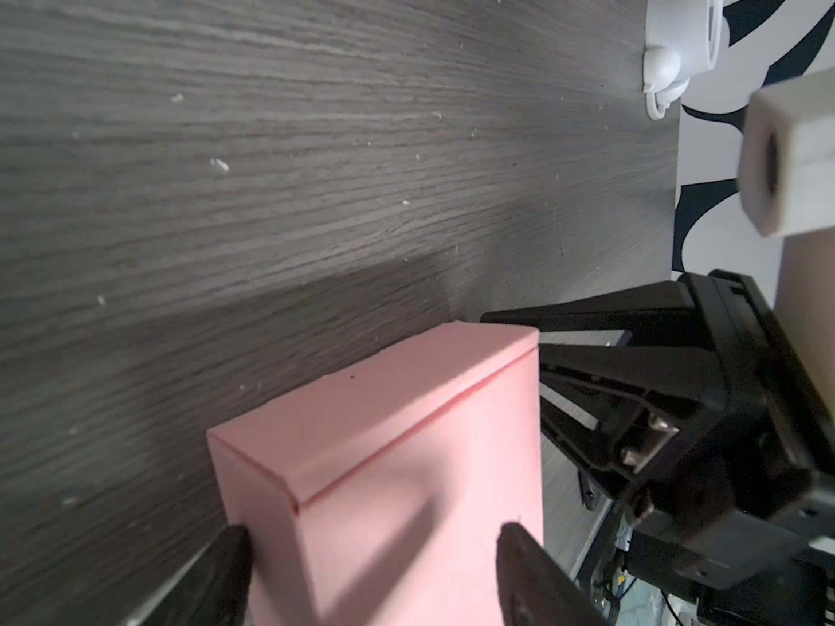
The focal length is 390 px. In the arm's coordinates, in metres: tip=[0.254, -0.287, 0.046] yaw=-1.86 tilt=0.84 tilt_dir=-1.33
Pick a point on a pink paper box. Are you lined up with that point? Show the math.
Pink paper box: pixel (376, 474)
Where the gripper would land, going straight down: (367, 550)
Error right in the picture ≈ -0.003 m
Error up in the picture ≈ 0.021 m
Picture right, in the arm's axes = (cos(yaw), sin(yaw)) = (cos(-1.86), sin(-1.86)) = (-0.285, -0.958)
Picture up, in the arm's axes = (-sin(yaw), cos(yaw)) = (0.958, -0.285)
Move = error right × picture right + error up × picture up = -0.003 × (-0.285, -0.958) + 0.021 × (0.958, -0.285) = (0.021, -0.003) m
New position = tip + move = (0.254, -0.287) + (0.021, -0.003) = (0.275, -0.290) m
Distance to move = √(0.021² + (-0.003)²) = 0.021 m
Lined up (within 0.02 m)? 0.021 ≥ 0.02, so no
